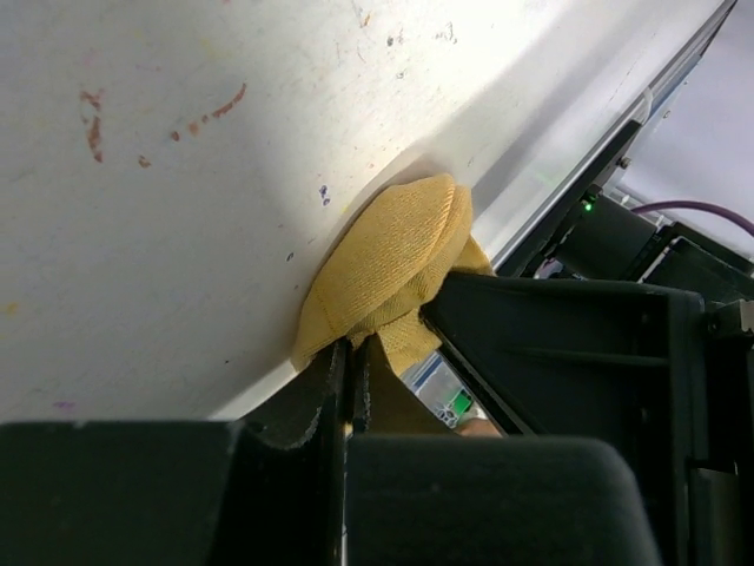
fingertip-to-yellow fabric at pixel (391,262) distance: 0.044 metres.
